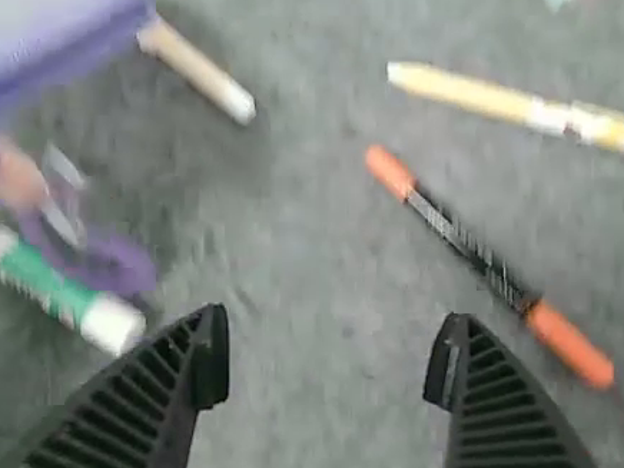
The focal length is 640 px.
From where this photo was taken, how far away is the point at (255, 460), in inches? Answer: About 10.7in from the camera.
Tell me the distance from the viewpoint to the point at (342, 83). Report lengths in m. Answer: 0.310m.
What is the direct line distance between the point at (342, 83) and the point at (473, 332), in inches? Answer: It comes to 8.2in.
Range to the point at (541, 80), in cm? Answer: Estimated at 30.7cm.
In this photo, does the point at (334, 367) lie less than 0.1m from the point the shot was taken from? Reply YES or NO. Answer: NO
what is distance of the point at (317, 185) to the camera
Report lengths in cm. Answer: Maybe 29.8cm.
